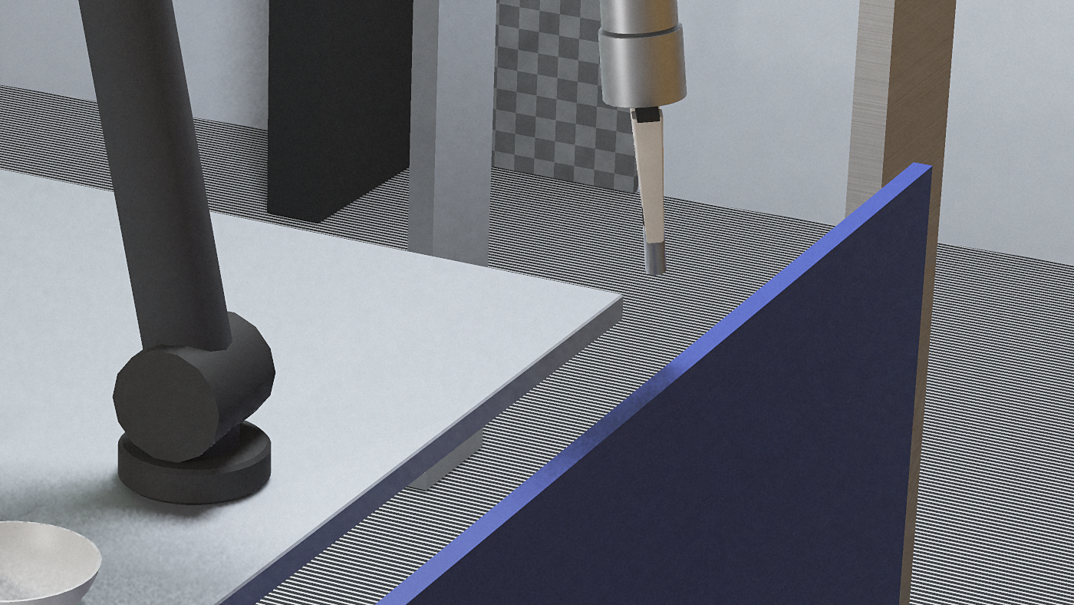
What's the camera depth reading for point (436, 133)?
1: 16 ft 2: 11 ft 3: 25 ft 4: 38 ft

1

What's the camera depth reading for point (143, 330)?
1: 5 ft 2: 11 ft 3: 7 ft

2

What's the camera depth reading for point (691, 368)?
1: 11 ft 2: 19 ft

1

